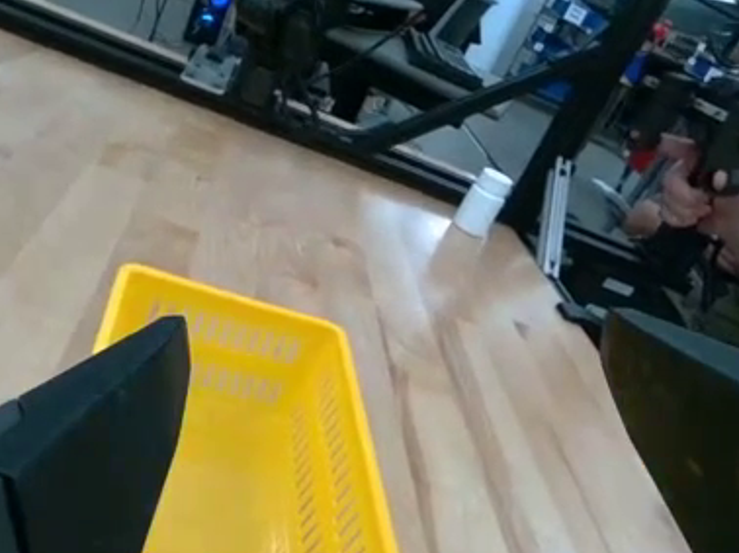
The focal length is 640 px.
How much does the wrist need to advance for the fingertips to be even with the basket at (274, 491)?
about 13.1 cm
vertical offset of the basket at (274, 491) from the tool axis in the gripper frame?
down: 15.8 cm
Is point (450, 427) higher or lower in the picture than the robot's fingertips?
lower
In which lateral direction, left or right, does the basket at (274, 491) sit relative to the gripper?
left
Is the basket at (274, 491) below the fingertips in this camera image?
yes
